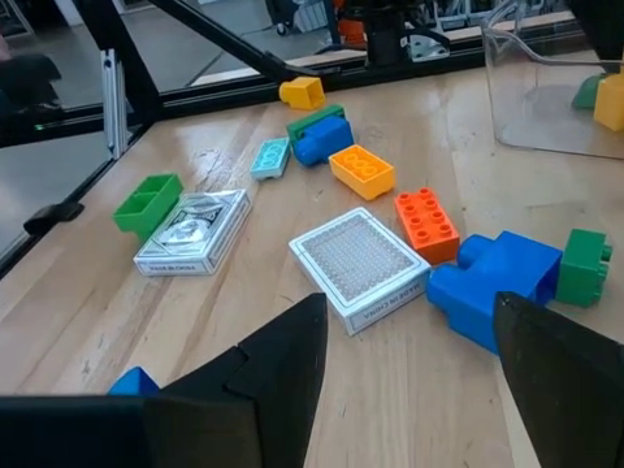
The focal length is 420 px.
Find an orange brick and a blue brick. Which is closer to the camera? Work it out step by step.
Orange brick: pixel (425, 222), depth ≈ 30.1 cm
Blue brick: pixel (497, 281), depth ≈ 23.3 cm
Comparison: 23.3 < 30.1
Closer: blue brick
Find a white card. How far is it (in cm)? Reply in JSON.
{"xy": [356, 264], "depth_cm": 28.4}
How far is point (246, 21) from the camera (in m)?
3.811
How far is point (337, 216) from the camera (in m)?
0.362
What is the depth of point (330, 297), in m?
0.266
